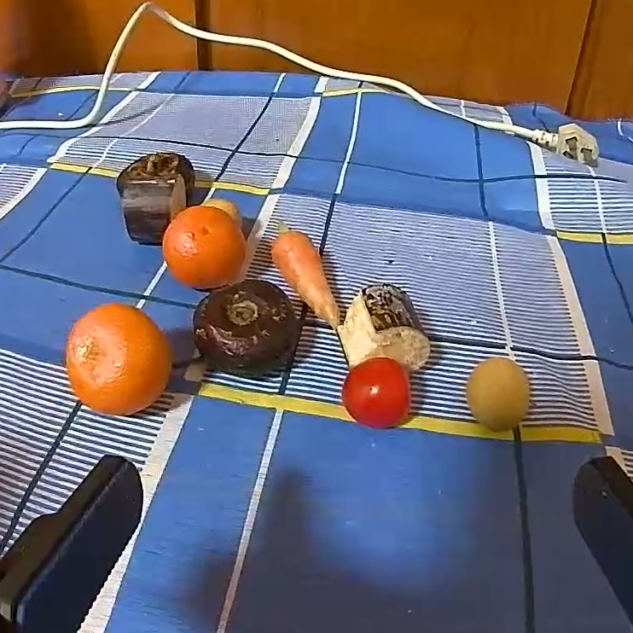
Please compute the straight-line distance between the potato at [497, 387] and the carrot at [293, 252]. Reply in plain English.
In the real scene, the potato at [497, 387] and the carrot at [293, 252] are separated by 11.6 centimeters, point to point.
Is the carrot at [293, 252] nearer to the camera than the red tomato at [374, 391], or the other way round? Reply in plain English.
Weighing the red tomato at [374, 391] against the carrot at [293, 252] for camera distance, the nearer is the red tomato.
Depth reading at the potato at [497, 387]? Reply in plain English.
Seen from the camera, the potato at [497, 387] lies at a depth of 19.1 centimeters.
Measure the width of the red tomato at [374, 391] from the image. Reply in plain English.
The red tomato at [374, 391] is roughly 2.5 centimeters across.
